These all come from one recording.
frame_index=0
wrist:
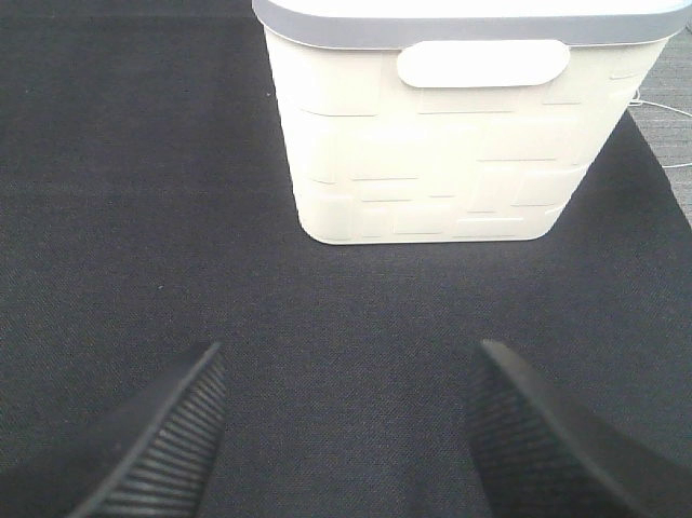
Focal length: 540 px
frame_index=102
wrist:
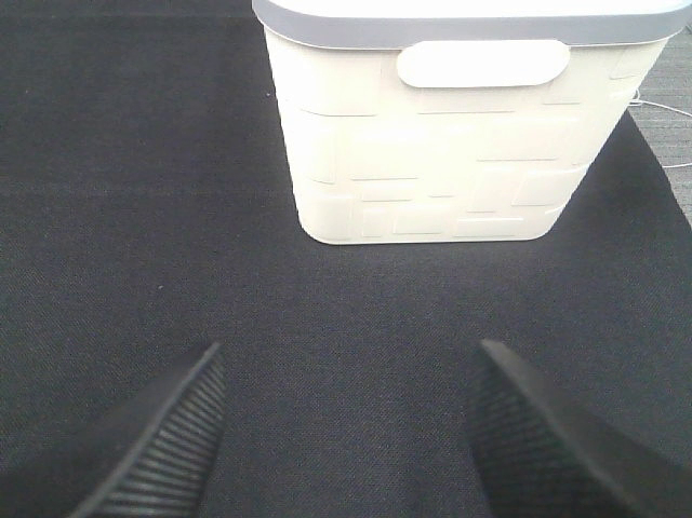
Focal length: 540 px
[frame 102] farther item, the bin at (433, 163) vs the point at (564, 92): the bin at (433, 163)
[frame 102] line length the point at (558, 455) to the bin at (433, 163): 11 inches
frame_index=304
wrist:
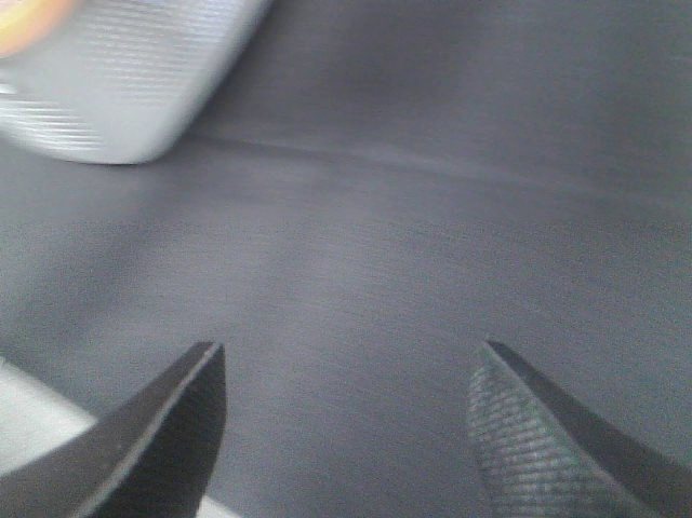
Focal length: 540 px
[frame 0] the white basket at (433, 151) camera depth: 14 inches
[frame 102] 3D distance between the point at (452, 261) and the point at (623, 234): 6 inches
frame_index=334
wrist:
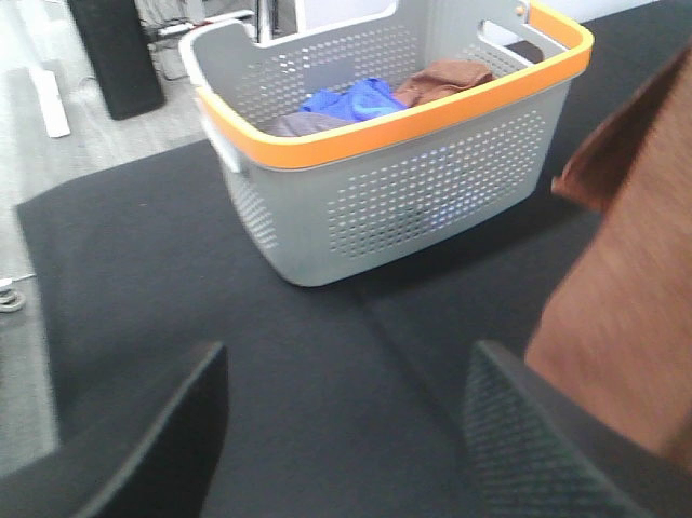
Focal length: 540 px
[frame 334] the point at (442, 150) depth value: 18 inches
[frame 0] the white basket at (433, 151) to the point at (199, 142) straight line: 10 inches
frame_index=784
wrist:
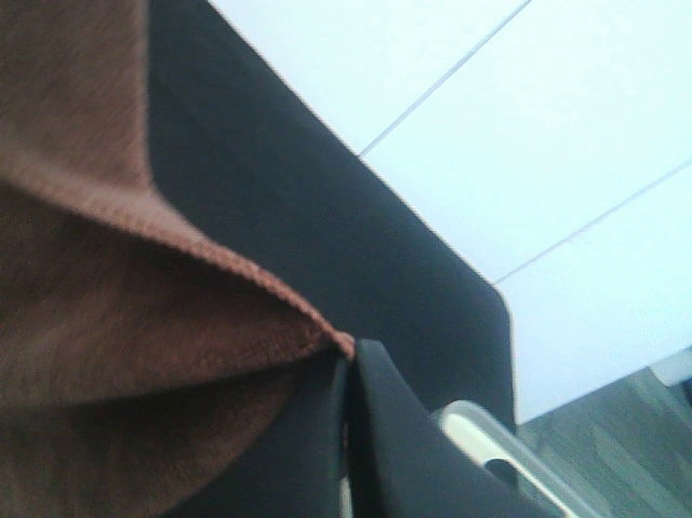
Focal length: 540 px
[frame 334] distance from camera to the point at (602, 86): 30 inches
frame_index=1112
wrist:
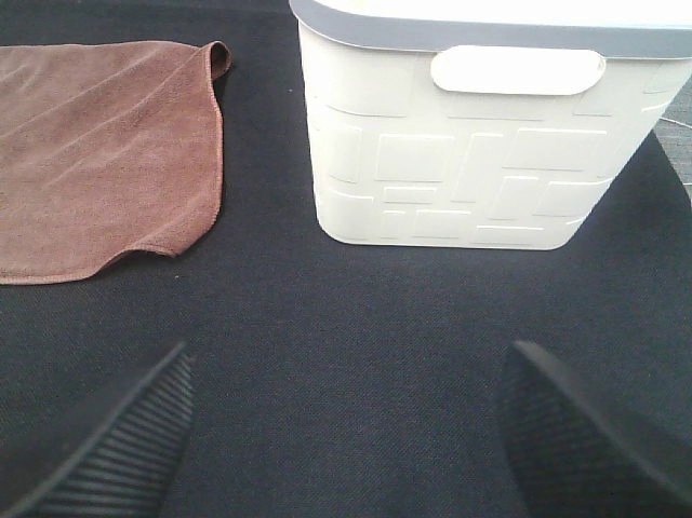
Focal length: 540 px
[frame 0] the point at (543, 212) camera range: 16 inches
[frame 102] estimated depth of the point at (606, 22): 10 inches
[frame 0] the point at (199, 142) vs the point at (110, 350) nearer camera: the point at (110, 350)
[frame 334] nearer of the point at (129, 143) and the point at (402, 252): the point at (402, 252)
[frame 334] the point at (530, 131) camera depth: 20 inches
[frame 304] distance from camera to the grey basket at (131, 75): 20 inches
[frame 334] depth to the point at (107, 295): 21 inches
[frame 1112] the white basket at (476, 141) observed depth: 13 inches
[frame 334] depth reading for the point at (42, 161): 71 inches
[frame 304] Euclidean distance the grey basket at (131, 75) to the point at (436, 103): 11 inches
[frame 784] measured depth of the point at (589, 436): 91 inches
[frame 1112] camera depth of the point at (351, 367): 15 inches
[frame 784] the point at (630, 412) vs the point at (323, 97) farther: the point at (630, 412)
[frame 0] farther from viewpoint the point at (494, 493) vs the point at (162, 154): the point at (162, 154)
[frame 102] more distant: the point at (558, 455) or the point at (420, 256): the point at (420, 256)
